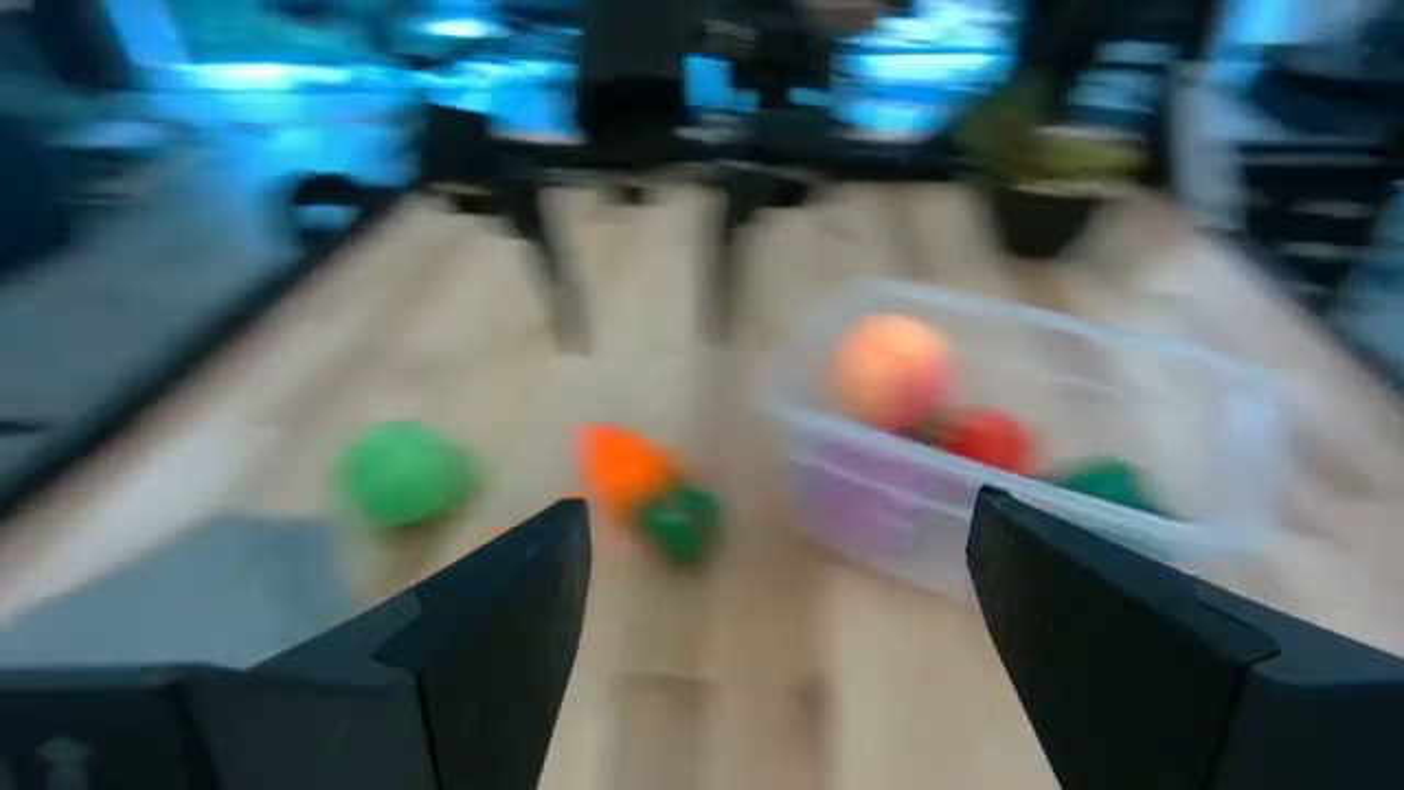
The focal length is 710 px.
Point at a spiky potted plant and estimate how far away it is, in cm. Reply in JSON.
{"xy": [1056, 167], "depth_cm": 52.6}
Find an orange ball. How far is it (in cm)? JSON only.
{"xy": [889, 371], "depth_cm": 30.6}
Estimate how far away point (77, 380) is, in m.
1.935
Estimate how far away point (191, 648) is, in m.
0.269
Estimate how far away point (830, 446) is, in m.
0.263
